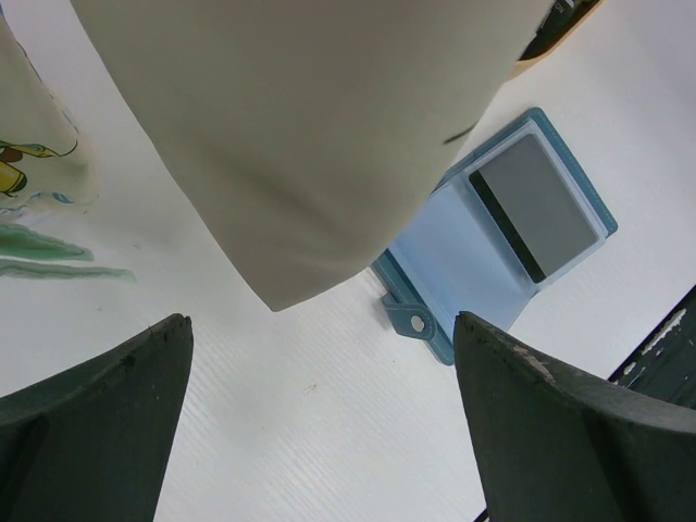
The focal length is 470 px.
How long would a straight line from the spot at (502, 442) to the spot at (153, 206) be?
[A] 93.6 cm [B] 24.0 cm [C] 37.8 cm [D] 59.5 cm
B
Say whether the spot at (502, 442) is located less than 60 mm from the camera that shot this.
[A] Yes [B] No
B
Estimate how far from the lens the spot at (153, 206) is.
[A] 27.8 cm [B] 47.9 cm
A
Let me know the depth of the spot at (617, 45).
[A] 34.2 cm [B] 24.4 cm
A
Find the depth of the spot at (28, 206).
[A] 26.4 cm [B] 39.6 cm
A
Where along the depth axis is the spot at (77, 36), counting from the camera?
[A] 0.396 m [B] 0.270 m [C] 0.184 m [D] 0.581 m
B
